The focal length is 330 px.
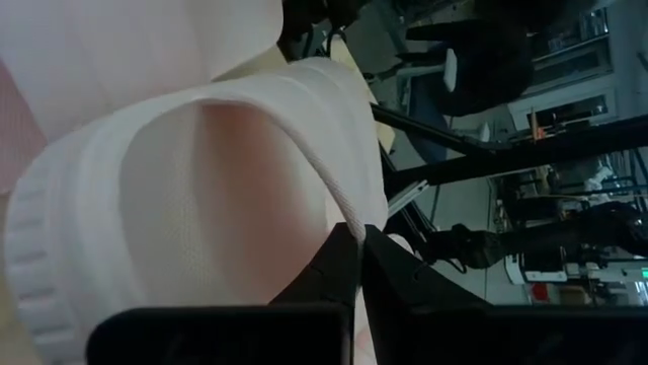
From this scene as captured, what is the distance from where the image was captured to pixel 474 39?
1.820 m

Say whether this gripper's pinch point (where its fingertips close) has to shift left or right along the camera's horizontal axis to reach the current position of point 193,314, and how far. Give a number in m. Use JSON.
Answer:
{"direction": "left", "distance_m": 0.024}

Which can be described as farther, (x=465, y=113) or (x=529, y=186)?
(x=529, y=186)

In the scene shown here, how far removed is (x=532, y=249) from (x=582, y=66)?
194.68 inches

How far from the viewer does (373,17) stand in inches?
88.39

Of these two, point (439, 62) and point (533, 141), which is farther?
point (439, 62)

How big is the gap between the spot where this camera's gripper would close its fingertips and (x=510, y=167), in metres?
0.527

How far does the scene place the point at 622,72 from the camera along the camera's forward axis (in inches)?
159.84

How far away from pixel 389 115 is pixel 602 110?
16.815 feet

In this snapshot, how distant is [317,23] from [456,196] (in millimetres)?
3395

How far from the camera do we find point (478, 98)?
1997 millimetres

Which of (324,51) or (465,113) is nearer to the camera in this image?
(324,51)

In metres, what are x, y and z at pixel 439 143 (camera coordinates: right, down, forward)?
(0.197, -0.073, 0.567)

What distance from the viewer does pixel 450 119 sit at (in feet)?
7.348

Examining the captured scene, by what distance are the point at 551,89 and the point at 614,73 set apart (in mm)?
660

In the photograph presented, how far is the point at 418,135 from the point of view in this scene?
1.871 ft

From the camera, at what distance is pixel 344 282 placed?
0.067 metres

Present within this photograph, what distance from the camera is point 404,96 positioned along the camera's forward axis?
81.15 inches

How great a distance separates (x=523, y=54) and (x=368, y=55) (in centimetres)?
89.1

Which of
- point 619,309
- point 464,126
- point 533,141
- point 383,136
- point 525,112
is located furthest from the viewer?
point 525,112

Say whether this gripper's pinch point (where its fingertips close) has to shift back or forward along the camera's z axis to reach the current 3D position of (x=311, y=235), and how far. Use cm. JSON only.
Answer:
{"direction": "forward", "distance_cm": 5.8}

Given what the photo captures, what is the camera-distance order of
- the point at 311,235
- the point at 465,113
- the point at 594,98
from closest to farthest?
the point at 311,235
the point at 465,113
the point at 594,98

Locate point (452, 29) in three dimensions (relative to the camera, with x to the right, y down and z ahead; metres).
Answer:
(0.734, -0.906, 1.895)

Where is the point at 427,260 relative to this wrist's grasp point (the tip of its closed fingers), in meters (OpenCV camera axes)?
(0.244, 0.166, 0.706)

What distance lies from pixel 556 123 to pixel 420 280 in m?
5.566

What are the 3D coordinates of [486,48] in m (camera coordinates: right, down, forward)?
(0.899, -0.770, 1.822)

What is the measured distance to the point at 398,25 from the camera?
88.78 inches
